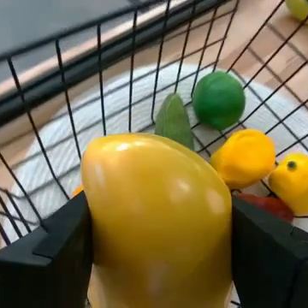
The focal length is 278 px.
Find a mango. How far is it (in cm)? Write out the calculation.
Position in the image: (156, 217)
Edges: (92, 220), (231, 220)
Apparent size = 231 − 92 = 139 px
Actual size ≈ 4.4 cm
Depth = focal length × actual size / apparent size = 278 × 4.4 / 139 = 8.8 cm
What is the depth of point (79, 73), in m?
0.290
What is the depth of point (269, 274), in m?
0.071
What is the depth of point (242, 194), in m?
0.242
